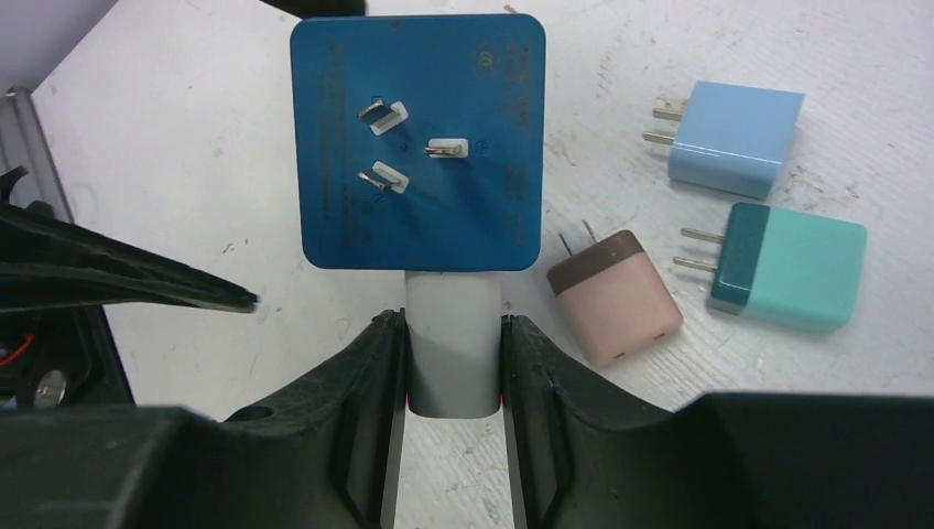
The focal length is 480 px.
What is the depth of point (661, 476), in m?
0.043
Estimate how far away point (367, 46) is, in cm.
10.9
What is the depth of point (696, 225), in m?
0.215
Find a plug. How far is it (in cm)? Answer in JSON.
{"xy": [730, 142], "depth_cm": 19.4}
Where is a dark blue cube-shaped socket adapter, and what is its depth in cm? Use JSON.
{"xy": [420, 87], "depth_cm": 11.0}
